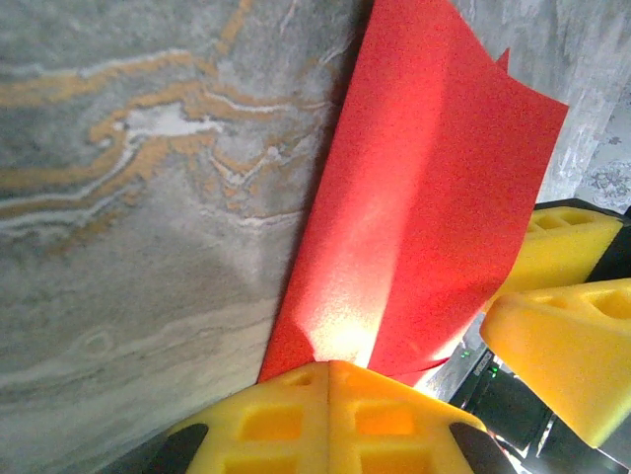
> I need to line up with the red paper at (x=414, y=197). How far sideways? No need to be exact.
20 millimeters to the right
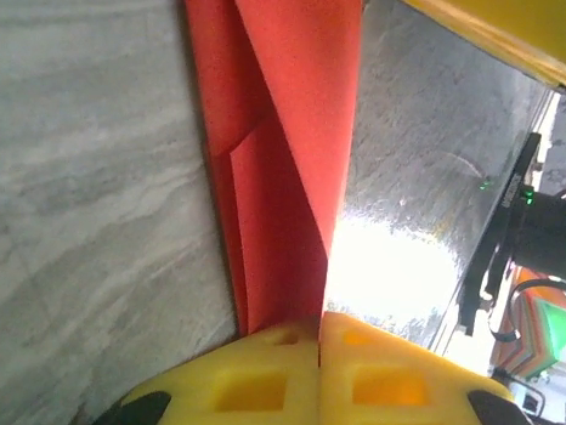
> I need to line up with the paper plane at (x=284, y=102). How far sideways? No need to be exact.
5 millimeters to the left
